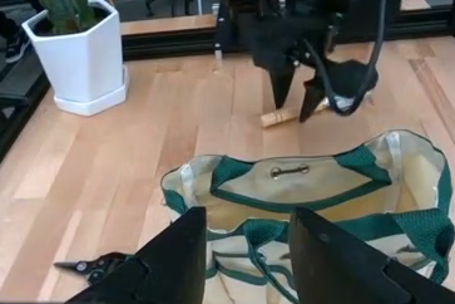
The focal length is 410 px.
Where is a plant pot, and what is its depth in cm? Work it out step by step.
Location: (82, 55)
Edge pixels: (46, 72), (121, 40)
Size in pixels = sqrt((121 - 46)**2 + (72 - 40)**2) = 82 px
Real size ~ 12.5 cm
Distance = focal length * real size / size in pixels = 410 * 12.5 / 82 = 62.5 cm
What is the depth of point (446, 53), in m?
0.672
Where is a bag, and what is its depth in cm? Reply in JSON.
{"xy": [376, 187], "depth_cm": 32.0}
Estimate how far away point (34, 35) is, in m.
0.589
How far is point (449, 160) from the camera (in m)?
0.499
